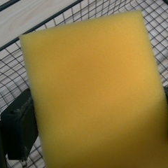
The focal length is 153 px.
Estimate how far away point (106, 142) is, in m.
0.07
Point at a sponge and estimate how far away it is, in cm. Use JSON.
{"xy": [94, 92], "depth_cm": 7.6}
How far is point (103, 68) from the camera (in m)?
0.08
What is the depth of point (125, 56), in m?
0.08
